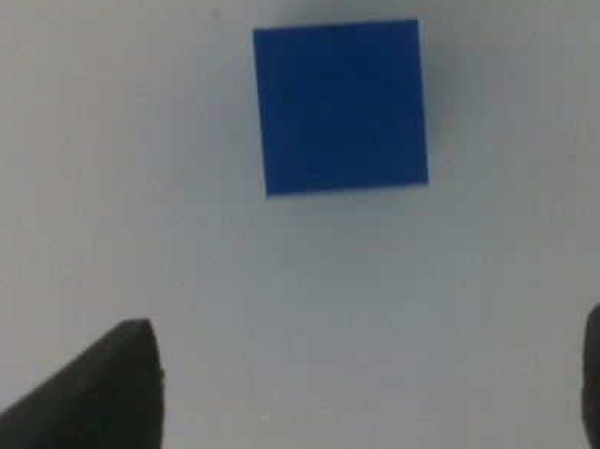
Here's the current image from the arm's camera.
Input: To pick up the blue cube, how wide is it across? (Unit: centimeters)
Output: About 4.9 centimeters.
Input: i need the depth for the blue cube
(Unit: centimeters)
Output: About 20.8 centimeters.
